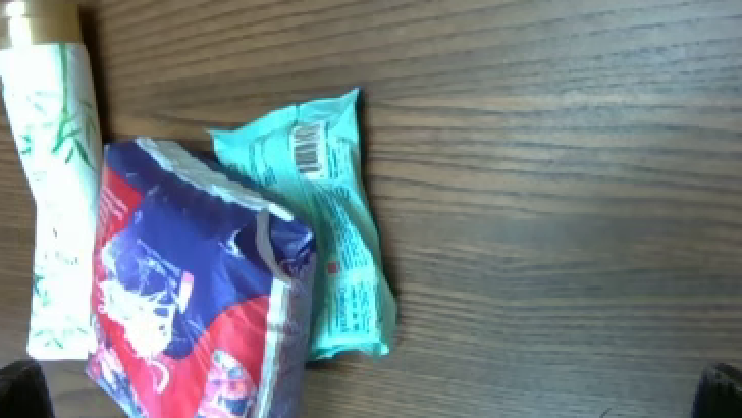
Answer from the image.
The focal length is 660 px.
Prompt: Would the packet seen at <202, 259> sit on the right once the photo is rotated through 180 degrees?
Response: Yes

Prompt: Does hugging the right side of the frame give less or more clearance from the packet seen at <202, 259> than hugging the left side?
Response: More

